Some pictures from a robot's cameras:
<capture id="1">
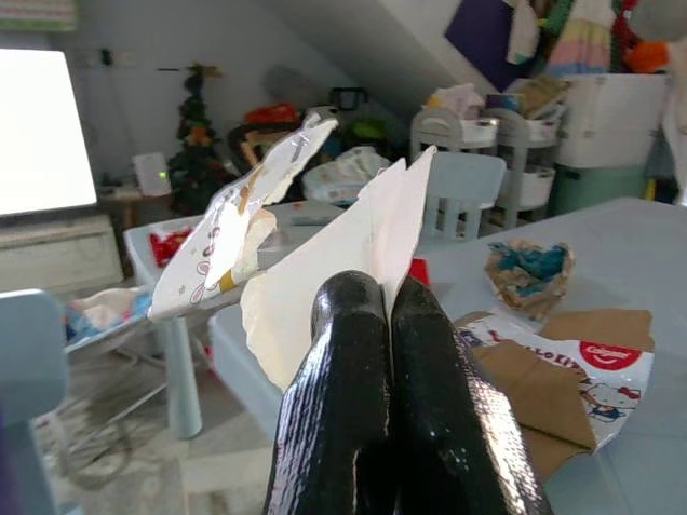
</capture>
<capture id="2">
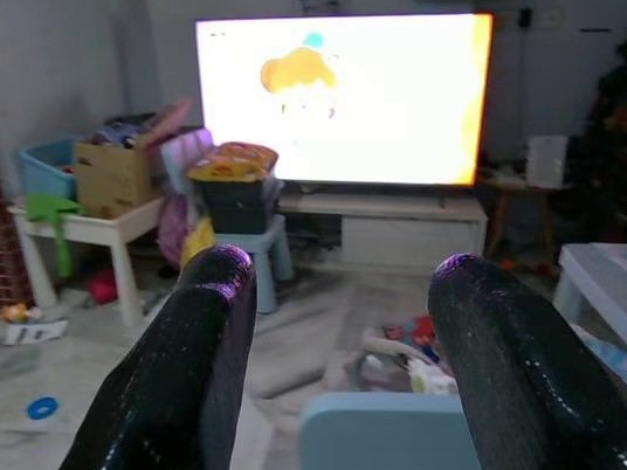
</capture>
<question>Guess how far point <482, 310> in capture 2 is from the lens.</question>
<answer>8.0 centimeters</answer>
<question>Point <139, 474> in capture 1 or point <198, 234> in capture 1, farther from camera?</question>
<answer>Point <139, 474> in capture 1</answer>
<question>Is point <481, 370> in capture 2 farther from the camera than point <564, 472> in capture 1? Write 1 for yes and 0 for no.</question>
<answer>0</answer>
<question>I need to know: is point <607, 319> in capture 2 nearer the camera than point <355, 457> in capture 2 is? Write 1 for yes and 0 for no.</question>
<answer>0</answer>
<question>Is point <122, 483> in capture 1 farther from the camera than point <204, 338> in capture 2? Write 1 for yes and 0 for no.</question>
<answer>1</answer>
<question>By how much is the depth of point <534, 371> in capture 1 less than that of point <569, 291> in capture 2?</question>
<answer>84.4 centimeters</answer>
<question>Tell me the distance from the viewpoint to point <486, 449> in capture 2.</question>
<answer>7.4 centimeters</answer>
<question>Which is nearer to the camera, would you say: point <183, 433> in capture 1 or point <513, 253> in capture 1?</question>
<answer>Point <513, 253> in capture 1</answer>
